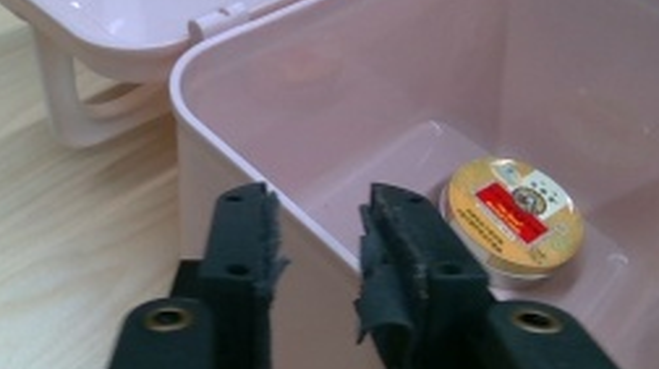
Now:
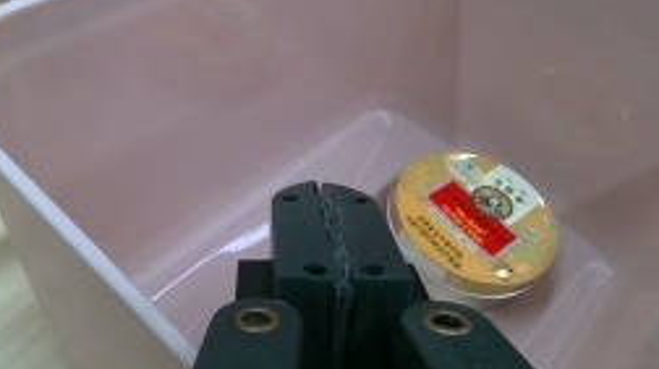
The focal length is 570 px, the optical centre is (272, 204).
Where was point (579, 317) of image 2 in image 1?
[599, 296]
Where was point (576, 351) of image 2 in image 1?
[596, 322]
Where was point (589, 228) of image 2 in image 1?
[610, 224]
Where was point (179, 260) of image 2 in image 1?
hidden
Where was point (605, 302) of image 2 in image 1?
[621, 284]
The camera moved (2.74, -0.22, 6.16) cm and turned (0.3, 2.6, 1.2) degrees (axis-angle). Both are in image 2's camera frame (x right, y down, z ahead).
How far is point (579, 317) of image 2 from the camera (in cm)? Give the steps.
Same point in image 1: (599, 296)
Lens distortion: small
With the camera's turn undone = (599, 296) rotated by (-0.3, -2.6, -1.2) degrees = (568, 290)
Shift in y = 290 - 317 = -27 px
Pixels from centre = 290 - 204 = 86 px
Depth = (focal length * move down - pixels from centre * move ahead) / shift = (570 * (-0.22) - 86 * 6.16) / (-27) = (-125.4 - 529.76) / (-27) = -655.16 / (-27) = 24.3 cm
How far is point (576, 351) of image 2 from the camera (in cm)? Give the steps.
Same point in image 1: (596, 322)
Lens distortion: small
With the camera's turn undone = (596, 322) rotated by (-0.3, -2.6, -1.2) degrees = (565, 316)
Shift in y = 316 - 351 = -35 px
Pixels from centre = 316 - 204 = 112 px
Depth = (focal length * move down - pixels from centre * move ahead) / shift = (570 * (-0.22) - 112 * 6.16) / (-35) = (-125.4 - 689.92) / (-35) = -815.32 / (-35) = 23.3 cm
